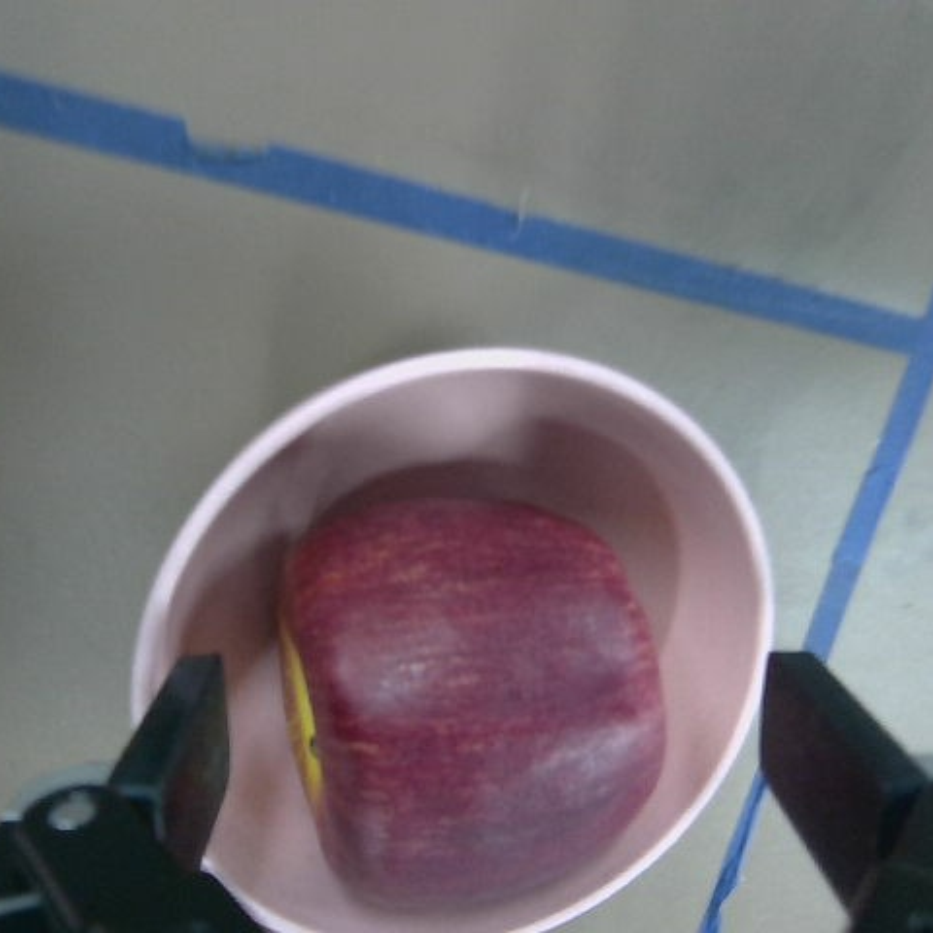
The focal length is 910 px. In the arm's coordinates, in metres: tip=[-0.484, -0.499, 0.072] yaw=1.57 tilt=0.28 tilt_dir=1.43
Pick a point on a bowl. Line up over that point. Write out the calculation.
Bowl: at (615, 469)
Spot straight below the gripper: (491, 683)
Gap right in the image ~ 0.037 m
Gap up in the image ~ 0.028 m
Image right, in the arm's axes = (cos(yaw), sin(yaw)) = (cos(1.57), sin(1.57)) = (0.001, 1.000)
Image up, in the arm's axes = (-sin(yaw), cos(yaw)) = (-1.000, 0.001)
Move = gap right * image right + gap up * image up = 0.037 * (0.001, 1.000) + 0.028 * (-1.000, 0.001) = (-0.028, 0.037) m
Goal = tip + move = (-0.484, -0.499) + (-0.028, 0.037) = (-0.512, -0.462) m
Length of the move = sqrt((-0.028)**2 + 0.037**2) = 0.046 m
Lined up to begin with (within 0.02 m)? 0.046 >= 0.02, so no
